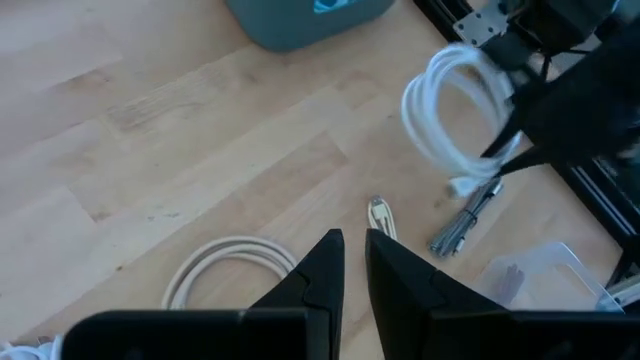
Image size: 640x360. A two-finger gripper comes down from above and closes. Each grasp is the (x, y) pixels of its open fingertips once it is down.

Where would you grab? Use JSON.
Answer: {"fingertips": [[221, 228], [232, 272]]}

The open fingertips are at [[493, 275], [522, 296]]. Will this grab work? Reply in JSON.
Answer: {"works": true}

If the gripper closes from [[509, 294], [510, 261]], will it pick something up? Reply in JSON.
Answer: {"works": false, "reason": "finger_hits_object"}

